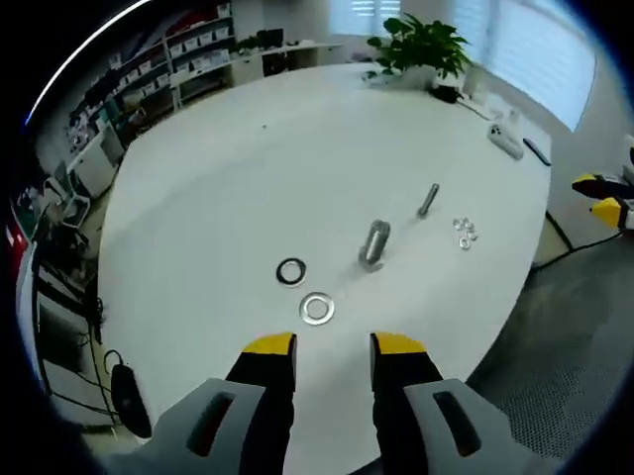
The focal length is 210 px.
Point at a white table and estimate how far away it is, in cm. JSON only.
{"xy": [248, 178], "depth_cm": 32.8}
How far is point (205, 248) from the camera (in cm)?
25.6
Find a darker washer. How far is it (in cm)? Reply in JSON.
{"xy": [291, 272], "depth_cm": 24.0}
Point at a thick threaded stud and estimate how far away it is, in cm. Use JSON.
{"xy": [373, 243], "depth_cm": 19.9}
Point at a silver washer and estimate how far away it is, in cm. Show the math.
Location: (317, 309)
Edges: (299, 309), (334, 309)
Span in the image = 334 - 299 = 35 px
Actual span ≈ 3.8 cm
Depth = focal length · actual span / span in the image = 210 · 3.8 / 35 = 22.8 cm
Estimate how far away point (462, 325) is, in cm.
20.0
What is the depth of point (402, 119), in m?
0.458
